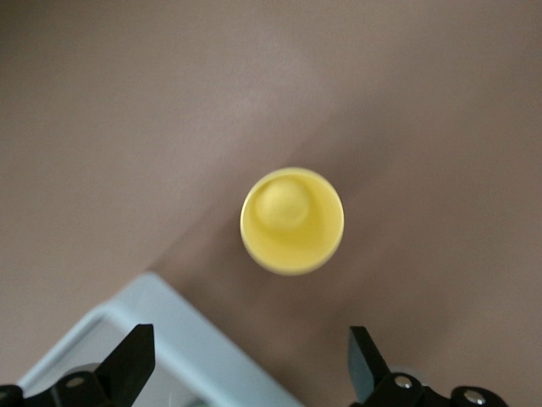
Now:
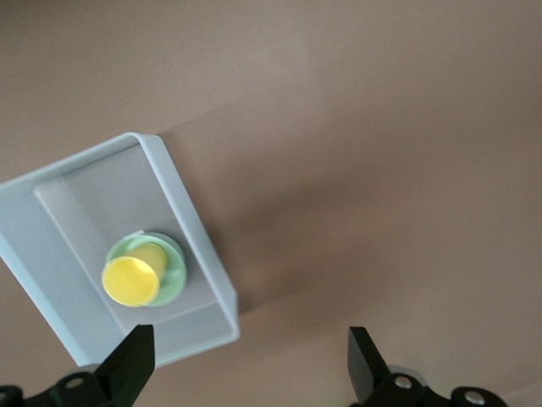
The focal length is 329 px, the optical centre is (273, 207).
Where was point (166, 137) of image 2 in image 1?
[161, 268]
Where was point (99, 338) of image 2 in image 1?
out of view
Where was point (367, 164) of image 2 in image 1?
[460, 187]
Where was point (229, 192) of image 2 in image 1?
[280, 307]
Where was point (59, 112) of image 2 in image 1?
[0, 297]
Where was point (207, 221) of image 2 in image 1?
[266, 360]
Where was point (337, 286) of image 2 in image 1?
[485, 373]
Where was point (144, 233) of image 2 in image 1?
out of view
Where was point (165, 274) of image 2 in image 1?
out of view
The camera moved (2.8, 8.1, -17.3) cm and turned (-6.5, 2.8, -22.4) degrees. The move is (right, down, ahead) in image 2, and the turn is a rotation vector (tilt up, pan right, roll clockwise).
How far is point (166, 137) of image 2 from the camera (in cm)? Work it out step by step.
Same point in image 1: (161, 268)
Lens distortion: small
Corrected for the turn = (161, 268) rotated by (6.5, -2.8, 22.4) degrees = (136, 181)
Disparity in y = 181 - 137 = 44 px
Pixels from centre = 181 - 207 = -26 px
Depth = (focal length * move down - pixels from centre * move ahead) / disparity = (329 * 8.1 - (-26) * (-17.3)) / 44 = (2664.9 - 449.8) / 44 = 2215.1 / 44 = 50.3 cm
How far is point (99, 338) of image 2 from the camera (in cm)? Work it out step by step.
Same point in image 1: out of view, so can't triangulate
Estimated depth ~ 53.4 cm
